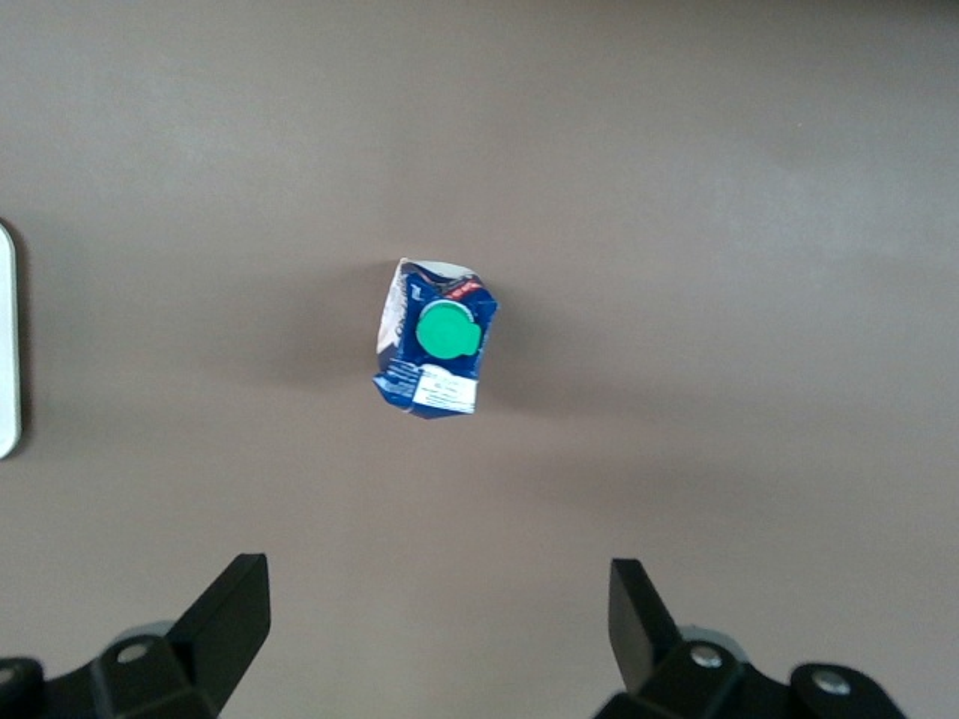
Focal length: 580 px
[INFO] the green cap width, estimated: 3.7 cm
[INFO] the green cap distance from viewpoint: 33.5 cm
